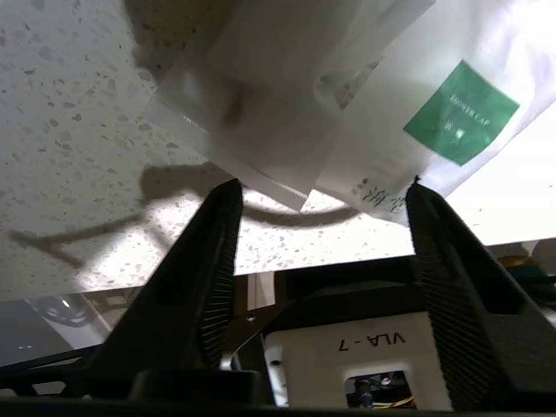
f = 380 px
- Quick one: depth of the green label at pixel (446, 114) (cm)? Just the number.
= 12.5
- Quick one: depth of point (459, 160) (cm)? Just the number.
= 13.6
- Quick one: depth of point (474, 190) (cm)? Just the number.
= 17.9
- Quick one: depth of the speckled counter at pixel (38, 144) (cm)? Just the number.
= 15.3
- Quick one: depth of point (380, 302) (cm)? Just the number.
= 38.8
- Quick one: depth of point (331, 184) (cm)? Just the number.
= 14.7
